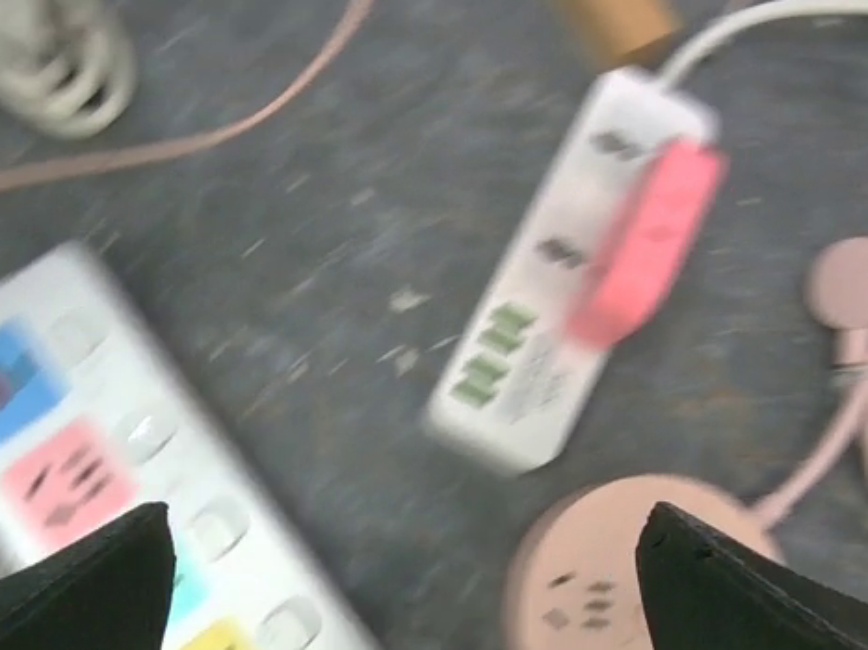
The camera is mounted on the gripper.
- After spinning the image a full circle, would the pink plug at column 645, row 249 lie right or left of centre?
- Right.
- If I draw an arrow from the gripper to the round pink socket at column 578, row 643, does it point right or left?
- Right.
